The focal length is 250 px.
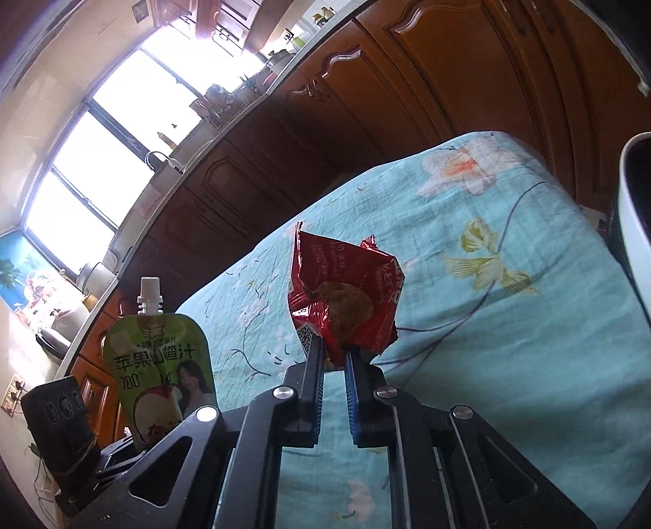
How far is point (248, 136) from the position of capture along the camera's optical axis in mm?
1255

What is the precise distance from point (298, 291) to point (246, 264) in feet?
1.006

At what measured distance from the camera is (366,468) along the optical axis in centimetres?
10.9

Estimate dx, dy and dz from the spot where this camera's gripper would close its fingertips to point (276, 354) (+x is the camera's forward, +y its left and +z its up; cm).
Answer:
(9.3, 5.1, -3.4)

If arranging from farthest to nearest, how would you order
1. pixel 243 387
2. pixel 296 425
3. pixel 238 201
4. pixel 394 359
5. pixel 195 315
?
1. pixel 238 201
2. pixel 195 315
3. pixel 243 387
4. pixel 394 359
5. pixel 296 425

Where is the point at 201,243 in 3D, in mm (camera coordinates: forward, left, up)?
(1420, 812, 222)

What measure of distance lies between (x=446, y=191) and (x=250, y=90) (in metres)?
1.810

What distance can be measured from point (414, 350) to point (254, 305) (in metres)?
0.224

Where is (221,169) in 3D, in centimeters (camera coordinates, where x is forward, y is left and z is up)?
(128.4, 64.5, 64.7)

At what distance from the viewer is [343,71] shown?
0.676m

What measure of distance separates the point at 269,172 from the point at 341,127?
21.88 inches

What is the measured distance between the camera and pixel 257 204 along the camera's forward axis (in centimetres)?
146.3

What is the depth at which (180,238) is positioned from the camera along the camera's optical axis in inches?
53.07

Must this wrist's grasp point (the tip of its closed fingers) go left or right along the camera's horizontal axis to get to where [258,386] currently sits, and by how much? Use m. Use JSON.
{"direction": "left", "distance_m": 0.068}

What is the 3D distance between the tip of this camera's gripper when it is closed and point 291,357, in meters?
0.090

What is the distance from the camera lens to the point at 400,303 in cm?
16.3

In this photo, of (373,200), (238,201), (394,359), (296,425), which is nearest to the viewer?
(296,425)

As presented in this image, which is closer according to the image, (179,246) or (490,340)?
(490,340)

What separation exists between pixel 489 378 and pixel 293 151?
158.0 centimetres

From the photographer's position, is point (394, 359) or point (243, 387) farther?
point (243, 387)

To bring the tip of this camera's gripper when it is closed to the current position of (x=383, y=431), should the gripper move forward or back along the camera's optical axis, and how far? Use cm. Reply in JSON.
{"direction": "back", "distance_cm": 6.7}

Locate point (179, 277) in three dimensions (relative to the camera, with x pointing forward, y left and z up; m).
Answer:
(1.441, 0.996, 0.010)

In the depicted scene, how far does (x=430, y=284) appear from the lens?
6.08 inches

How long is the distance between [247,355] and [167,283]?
1.536m

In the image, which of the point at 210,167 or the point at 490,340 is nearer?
the point at 490,340

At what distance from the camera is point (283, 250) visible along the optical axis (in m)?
0.335

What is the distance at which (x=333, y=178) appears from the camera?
1.583 metres
